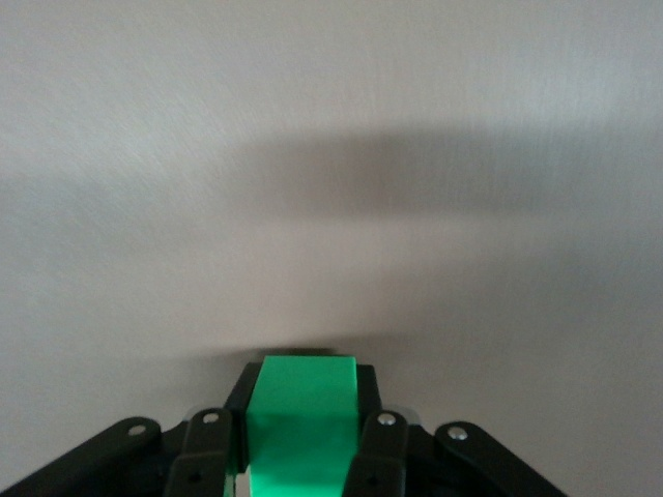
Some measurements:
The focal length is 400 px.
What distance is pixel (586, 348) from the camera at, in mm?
161mm, roughly.
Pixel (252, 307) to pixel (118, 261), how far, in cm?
About 5.3cm.
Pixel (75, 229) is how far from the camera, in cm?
About 14.9cm from the camera.
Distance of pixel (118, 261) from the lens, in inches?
I'd say 6.0in.
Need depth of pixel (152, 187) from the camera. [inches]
I'd say 5.7in.
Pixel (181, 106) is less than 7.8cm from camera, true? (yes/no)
No
